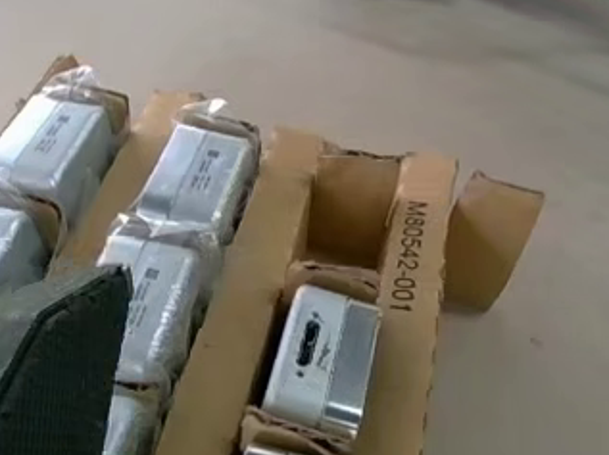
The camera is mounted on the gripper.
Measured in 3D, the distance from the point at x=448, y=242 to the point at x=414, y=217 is 0.8 inches.
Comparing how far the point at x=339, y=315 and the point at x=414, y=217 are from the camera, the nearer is the point at x=339, y=315.
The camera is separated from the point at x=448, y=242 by 9.2 inches.
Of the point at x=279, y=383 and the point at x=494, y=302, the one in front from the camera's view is the point at x=279, y=383.
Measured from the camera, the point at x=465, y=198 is 8.9 inches away.
